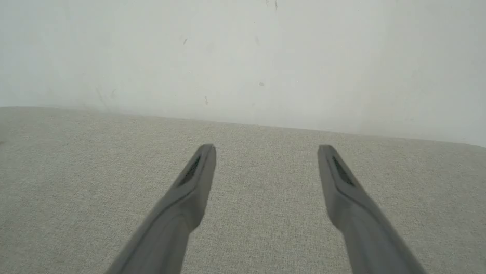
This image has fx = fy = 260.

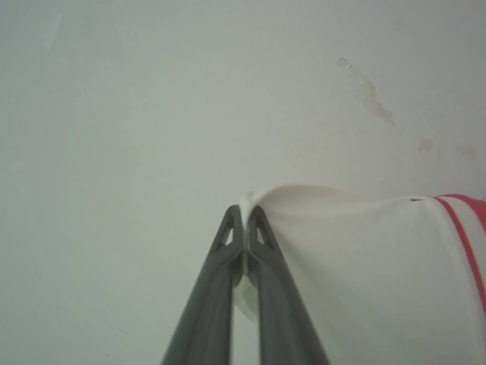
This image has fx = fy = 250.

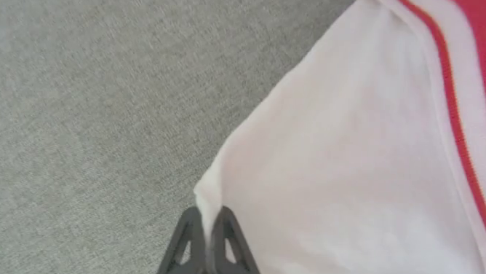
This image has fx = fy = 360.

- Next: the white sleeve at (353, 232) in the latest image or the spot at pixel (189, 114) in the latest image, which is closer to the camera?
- The white sleeve at (353, 232) in the latest image
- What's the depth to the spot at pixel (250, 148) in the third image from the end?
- Around 39.5 cm
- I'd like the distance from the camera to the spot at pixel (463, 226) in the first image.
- Around 25.8 cm
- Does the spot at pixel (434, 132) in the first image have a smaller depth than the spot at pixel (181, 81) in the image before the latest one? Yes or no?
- No
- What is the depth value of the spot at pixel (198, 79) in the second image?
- Around 32.4 cm
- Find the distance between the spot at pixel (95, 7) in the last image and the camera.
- Around 19.3 cm
